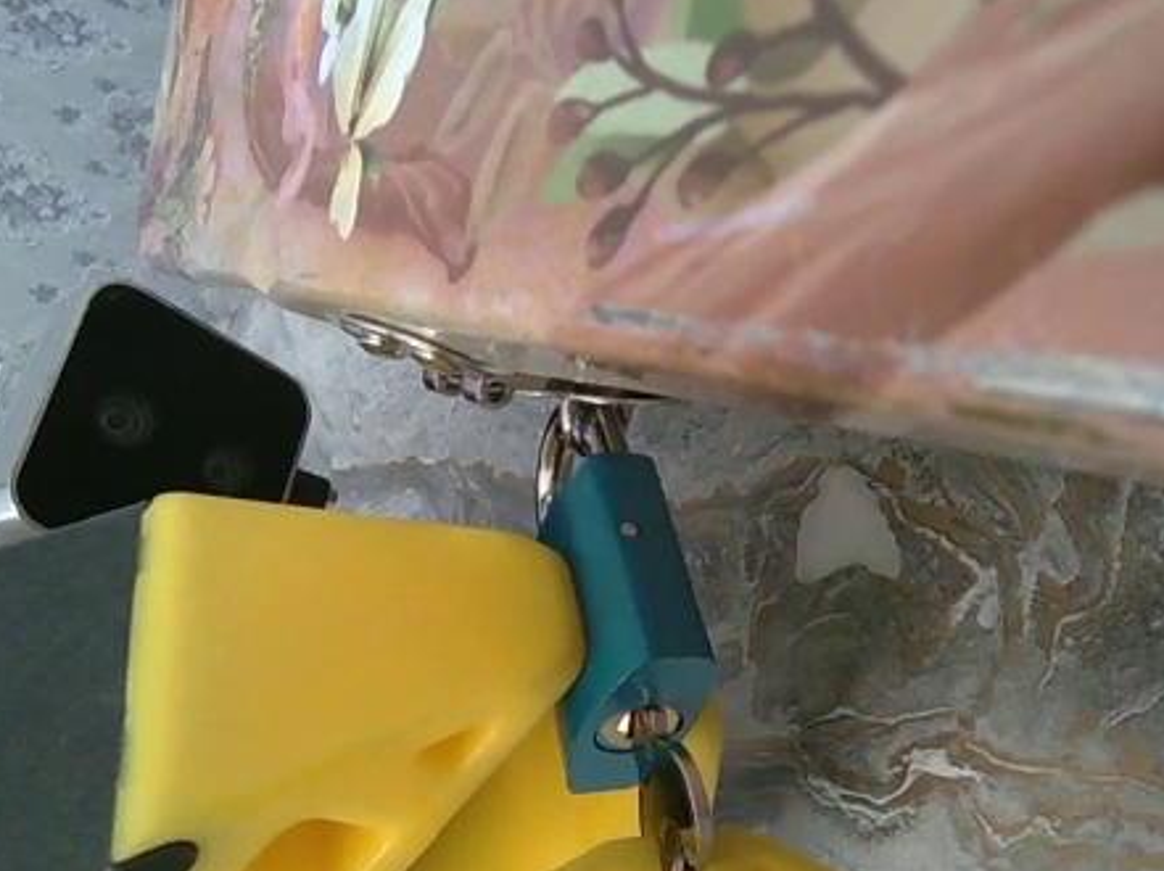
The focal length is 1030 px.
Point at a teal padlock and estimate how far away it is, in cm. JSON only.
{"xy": [650, 658], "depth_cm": 8.7}
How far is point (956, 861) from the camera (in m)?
0.132
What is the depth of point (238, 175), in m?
0.126
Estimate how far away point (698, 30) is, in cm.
6.0
